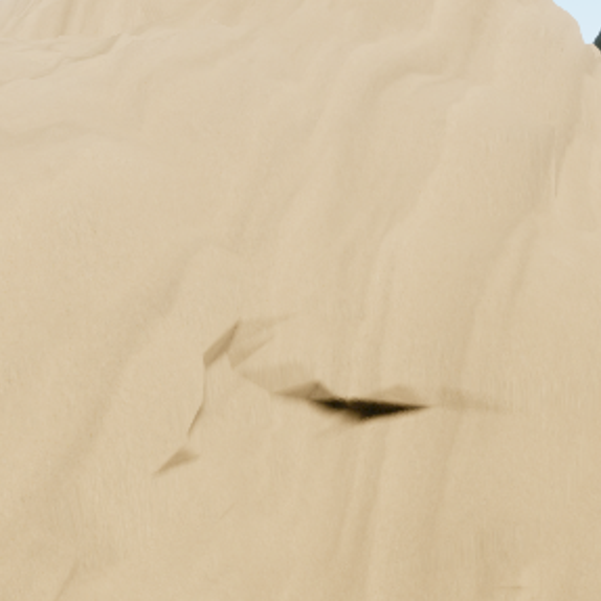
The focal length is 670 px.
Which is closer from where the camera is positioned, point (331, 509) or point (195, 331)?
point (195, 331)

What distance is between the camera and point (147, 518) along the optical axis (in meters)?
7.36

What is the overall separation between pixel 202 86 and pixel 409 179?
299cm

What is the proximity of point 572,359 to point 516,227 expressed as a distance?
1735mm

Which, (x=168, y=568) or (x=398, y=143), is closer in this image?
(x=168, y=568)

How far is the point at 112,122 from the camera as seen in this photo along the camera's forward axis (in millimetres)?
8465

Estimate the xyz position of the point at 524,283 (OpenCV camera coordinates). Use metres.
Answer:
(2.67, -0.22, 7.79)

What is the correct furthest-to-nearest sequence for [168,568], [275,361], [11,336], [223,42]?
[223,42] → [275,361] → [168,568] → [11,336]

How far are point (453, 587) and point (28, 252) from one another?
5830 mm

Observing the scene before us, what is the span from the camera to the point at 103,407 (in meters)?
6.80

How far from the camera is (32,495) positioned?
643 cm

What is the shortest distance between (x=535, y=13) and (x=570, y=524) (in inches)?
287

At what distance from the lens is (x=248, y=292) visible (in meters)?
8.08

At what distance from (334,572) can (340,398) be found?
2015 millimetres

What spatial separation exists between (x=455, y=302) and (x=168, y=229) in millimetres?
3422

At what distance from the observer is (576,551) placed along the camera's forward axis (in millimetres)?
7375

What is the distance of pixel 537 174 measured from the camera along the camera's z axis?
8.53m

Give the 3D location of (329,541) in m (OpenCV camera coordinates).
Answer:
(0.38, 2.84, 8.24)

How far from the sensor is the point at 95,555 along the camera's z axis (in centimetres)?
695

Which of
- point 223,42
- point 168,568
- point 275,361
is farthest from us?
point 223,42

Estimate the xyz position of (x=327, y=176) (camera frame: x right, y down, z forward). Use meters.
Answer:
(0.36, -1.59, 8.41)

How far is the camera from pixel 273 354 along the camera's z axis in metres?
8.28

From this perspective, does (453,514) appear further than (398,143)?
No
